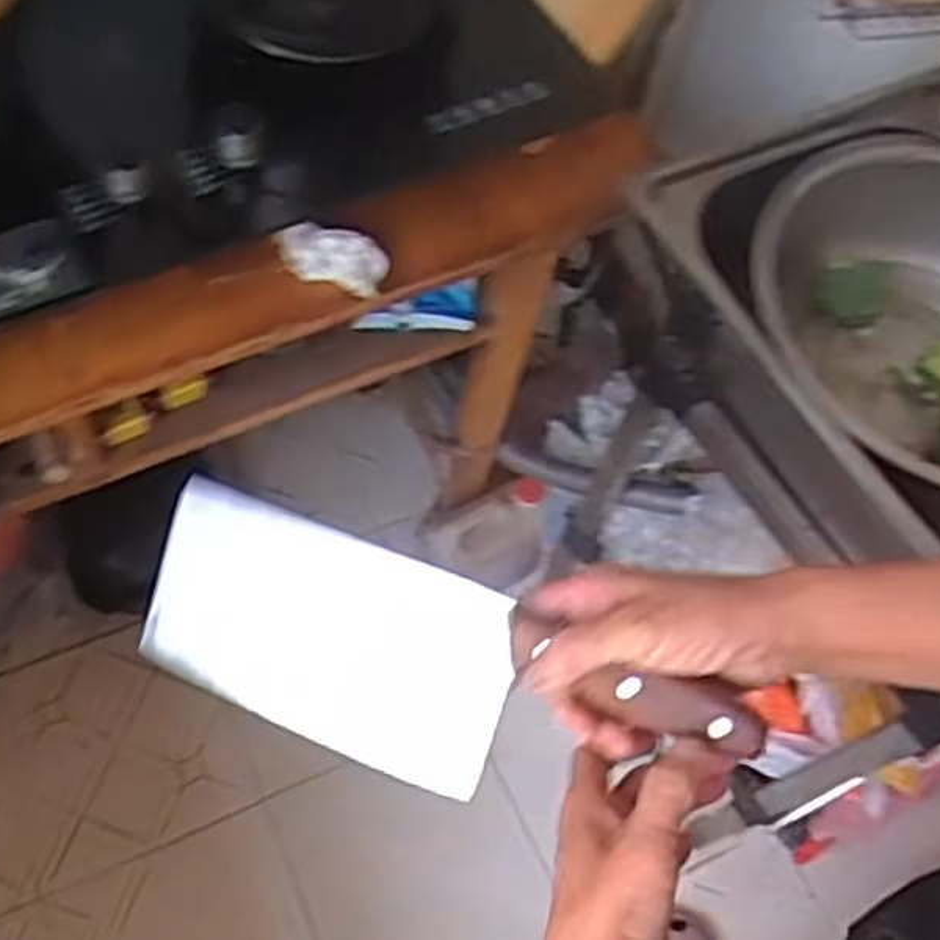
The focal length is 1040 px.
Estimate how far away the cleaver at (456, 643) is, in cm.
53.4
